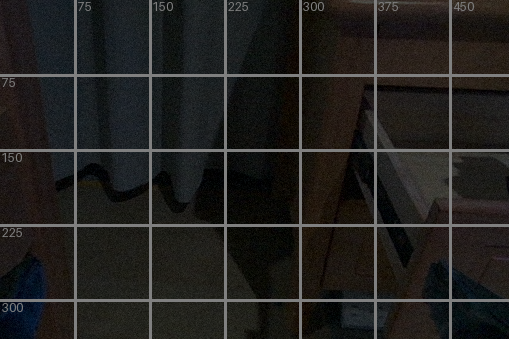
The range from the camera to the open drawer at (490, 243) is 12.3 in.
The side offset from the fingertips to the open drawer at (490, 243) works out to 7.5 in right.
